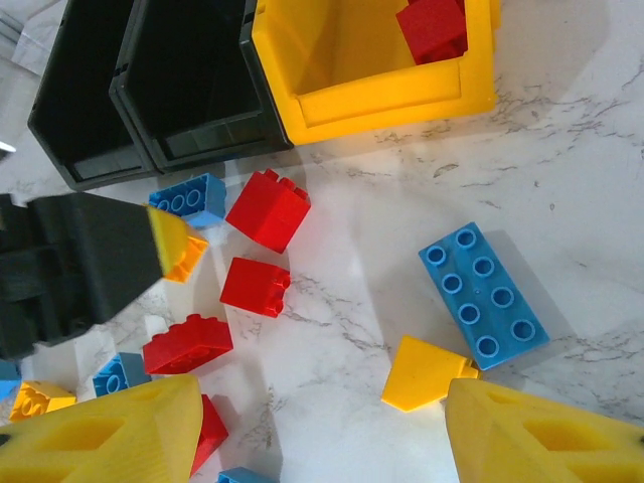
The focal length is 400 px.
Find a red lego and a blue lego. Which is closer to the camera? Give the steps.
Red lego: pixel (272, 206), depth ≈ 24.0 cm
Blue lego: pixel (499, 326), depth ≈ 17.2 cm
Comparison: 17.2 < 24.0
Closer to the camera: blue lego
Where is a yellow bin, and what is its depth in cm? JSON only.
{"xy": [316, 77], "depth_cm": 26.5}
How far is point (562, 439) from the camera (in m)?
0.07
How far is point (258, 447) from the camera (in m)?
0.23
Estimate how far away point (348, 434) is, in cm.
21.0
